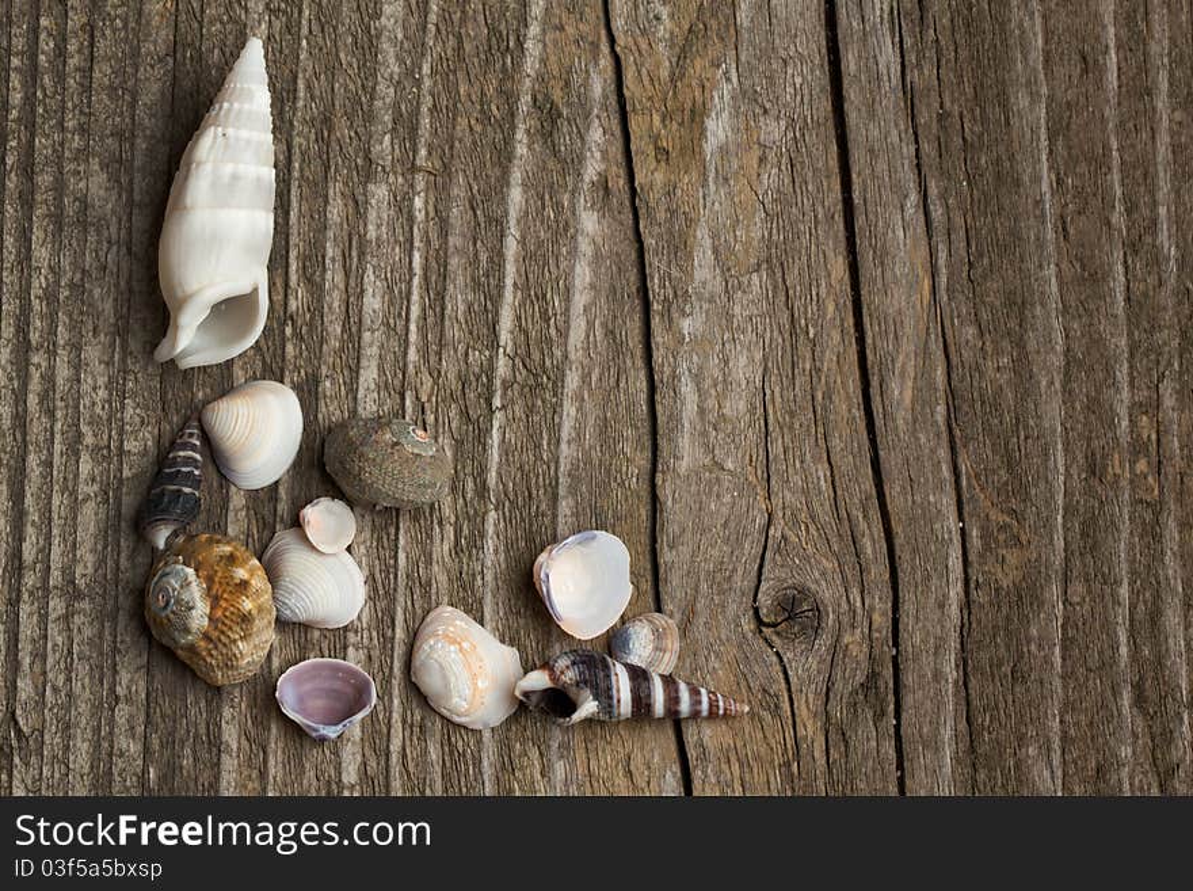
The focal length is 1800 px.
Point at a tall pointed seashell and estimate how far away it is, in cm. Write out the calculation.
Pixel: (221, 224)
Endpoints: (199, 362), (254, 37)
Size in pixels = sqrt((254 - 199)**2 + (362 - 37)**2) = 330 px
Actual size ~ 6.3 cm
Distance from the camera = focal length * actual size / size in pixels = 1800 * 6.3 / 330 = 34.4 cm
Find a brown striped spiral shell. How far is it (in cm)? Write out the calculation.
Pixel: (614, 690)
Endpoints: (519, 682), (747, 707)
Size in pixels = sqrt((747 - 519)**2 + (707 - 682)**2) = 229 px
Actual size ~ 4.6 cm
Distance from the camera = focal length * actual size / size in pixels = 1800 * 4.6 / 229 = 36.2 cm
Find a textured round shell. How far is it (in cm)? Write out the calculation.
Pixel: (212, 606)
Endpoints: (179, 537), (244, 678)
Size in pixels = sqrt((244 - 179)**2 + (678 - 537)**2) = 155 px
Actual size ~ 3.0 cm
Distance from the camera = focal length * actual size / size in pixels = 1800 * 3.0 / 155 = 34.8 cm
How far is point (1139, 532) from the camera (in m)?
0.38
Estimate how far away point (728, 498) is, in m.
0.37
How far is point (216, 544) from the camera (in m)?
0.35
